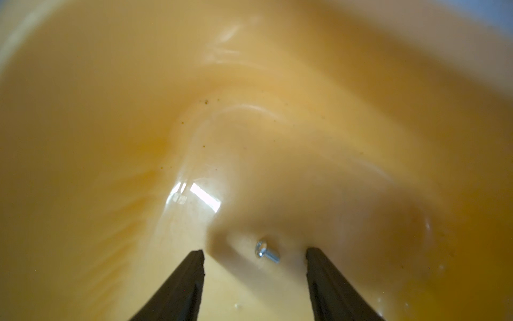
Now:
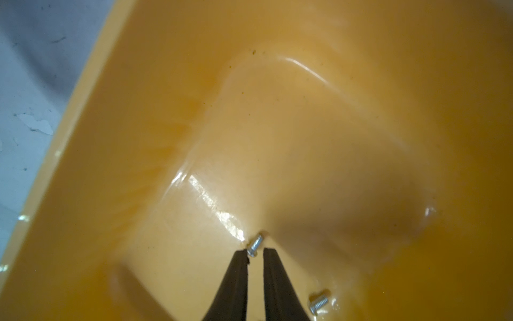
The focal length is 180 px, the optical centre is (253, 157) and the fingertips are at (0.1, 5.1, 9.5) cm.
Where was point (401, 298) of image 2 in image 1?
out of view
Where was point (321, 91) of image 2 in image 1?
[292, 131]
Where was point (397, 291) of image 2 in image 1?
out of view
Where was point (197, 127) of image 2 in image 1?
[160, 190]
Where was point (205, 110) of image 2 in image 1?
[165, 173]
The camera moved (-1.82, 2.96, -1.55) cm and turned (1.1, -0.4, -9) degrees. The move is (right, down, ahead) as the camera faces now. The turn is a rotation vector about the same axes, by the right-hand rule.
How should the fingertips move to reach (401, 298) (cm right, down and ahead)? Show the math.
Same point in image 1: out of view, so can't triangulate
Depth by eye ≈ 10.4 cm
Right of the camera ≈ 8.6 cm
Down from the camera ≈ 7.6 cm
Offset = (right, down, depth) − fingertips = (8.6, 7.6, 10.4) − (0.1, 5.1, 9.5) = (8.5, 2.5, 0.9) cm
Would the fingertips close on that exact spot? no
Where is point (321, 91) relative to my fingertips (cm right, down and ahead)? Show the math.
Same point in image 1: (292, 131)
Lens distortion: small
With the camera's turn undone = (292, 131) rotated by (-1.1, 0.4, 9) degrees = (297, 141)
Parallax in y = 141 − 91 = 50 px
Pixels from centre = 141 − 157 = -16 px
Depth = (focal length × move down − pixels from centre × move ahead) / parallax = (180 × 2.96 − (-16) × (-1.55)) / 50 = (532.8 − 24.8) / 50 = 508 / 50 = 10.2 cm
Right of the camera ≈ 3.8 cm
Down from the camera ≈ -3.5 cm
Offset = (right, down, depth) − fingertips = (3.8, -3.5, 10.2) − (0.1, 5.1, 9.5) = (3.7, -8.6, 0.7) cm
Would the fingertips close on that exact spot? no
